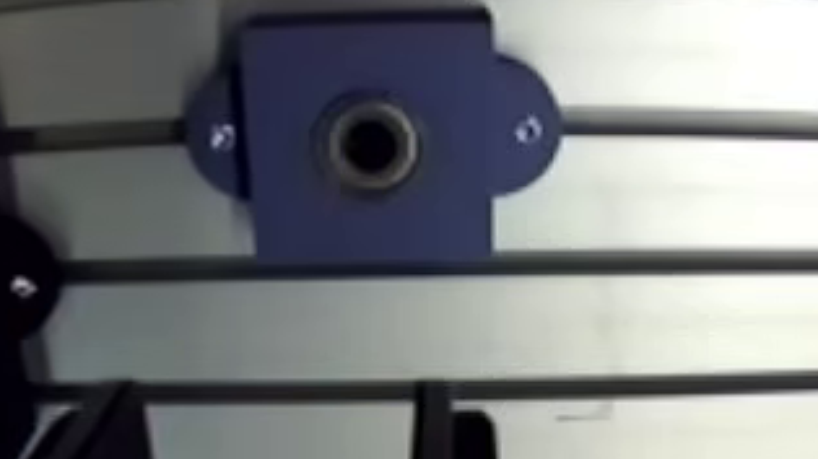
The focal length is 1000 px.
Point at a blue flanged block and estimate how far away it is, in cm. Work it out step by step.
Position in the image: (370, 123)
Edges: (190, 148), (559, 133)
Span in the image = sqrt((559 - 190)**2 + (148 - 133)**2) = 369 px
Actual span ~ 11.8 cm
Distance from the camera = focal length * actual span / span in the image = 1000 * 11.8 / 369 = 32.0 cm
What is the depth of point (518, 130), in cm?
31.1
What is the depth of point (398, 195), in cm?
30.2
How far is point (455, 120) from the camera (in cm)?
29.3
